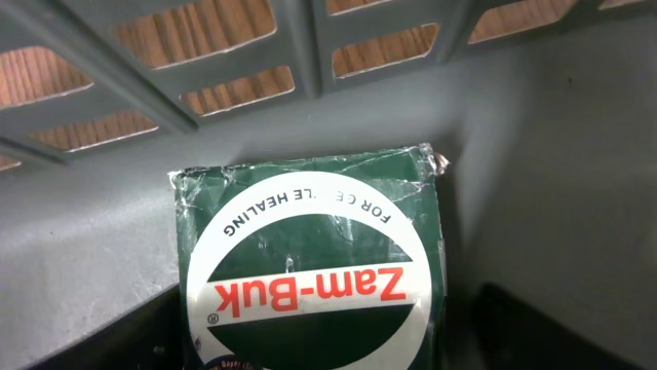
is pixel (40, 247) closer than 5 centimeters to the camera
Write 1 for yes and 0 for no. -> 0
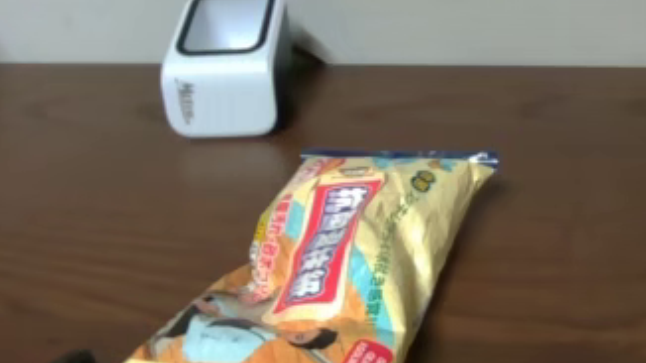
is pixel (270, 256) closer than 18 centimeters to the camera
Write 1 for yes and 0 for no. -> 0
